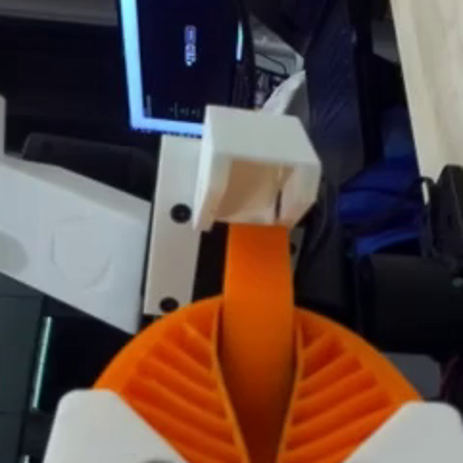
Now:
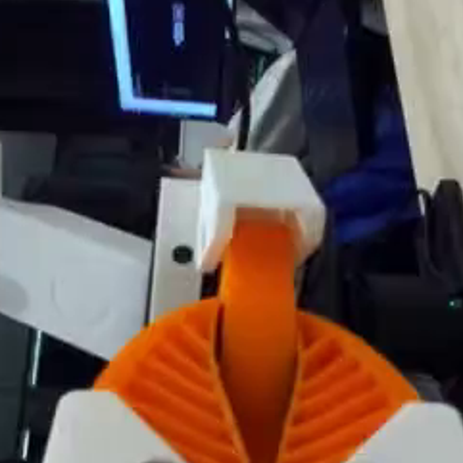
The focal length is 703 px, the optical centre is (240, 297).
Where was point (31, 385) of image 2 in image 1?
[33, 408]
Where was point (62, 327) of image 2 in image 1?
[62, 289]
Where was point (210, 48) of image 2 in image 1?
[220, 70]
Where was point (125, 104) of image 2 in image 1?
[136, 123]
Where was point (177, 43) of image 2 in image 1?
[189, 63]
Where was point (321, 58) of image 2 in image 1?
[329, 70]
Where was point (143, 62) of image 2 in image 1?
[153, 84]
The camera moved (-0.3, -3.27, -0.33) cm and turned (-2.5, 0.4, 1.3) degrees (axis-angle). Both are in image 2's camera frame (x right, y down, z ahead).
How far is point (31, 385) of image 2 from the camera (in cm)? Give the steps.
In image 1: (33, 408)
Lens distortion: small
With the camera's turn undone = (33, 408) rotated by (2.5, -0.4, -1.3) degrees = (31, 382)
Disparity in y = 382 − 385 = -3 px, too small to triangulate
Depth by eye ≈ 358.1 cm
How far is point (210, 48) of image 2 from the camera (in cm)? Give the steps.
In image 1: (220, 70)
Lens distortion: small
With the camera's turn undone = (220, 70) rotated by (2.5, -0.4, -1.3) degrees = (209, 36)
Disparity in y = 36 − 48 = -12 px
Pixels from centre = 36 − 297 = -261 px
Depth = (focal length × move down − pixels from centre × move ahead) / disparity = (703 × (-3.27) − (-261) × (-0.33)) / (-12) = (-2298.81 − 86.13) / (-12) = -2384.94 / (-12) = 198.7 cm
